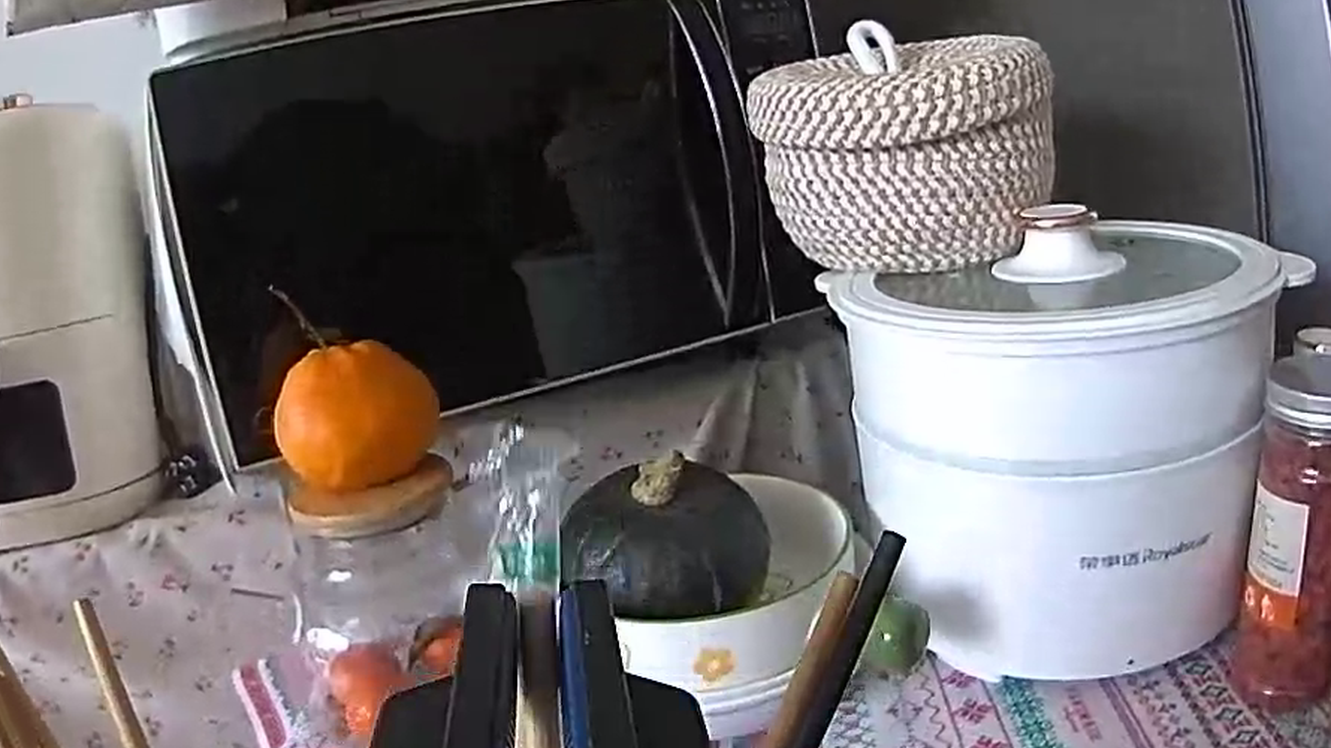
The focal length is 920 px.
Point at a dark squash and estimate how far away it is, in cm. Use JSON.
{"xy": [672, 534], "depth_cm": 39.1}
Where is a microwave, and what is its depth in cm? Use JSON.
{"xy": [515, 190], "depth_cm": 55.4}
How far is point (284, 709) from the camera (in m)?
0.54
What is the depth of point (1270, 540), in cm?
28.3
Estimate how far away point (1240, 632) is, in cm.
30.9
